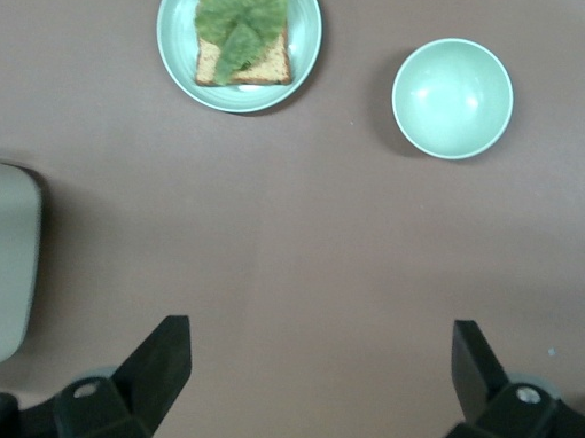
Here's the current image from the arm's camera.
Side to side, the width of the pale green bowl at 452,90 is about 134 mm.
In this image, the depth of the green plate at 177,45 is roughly 545 mm.
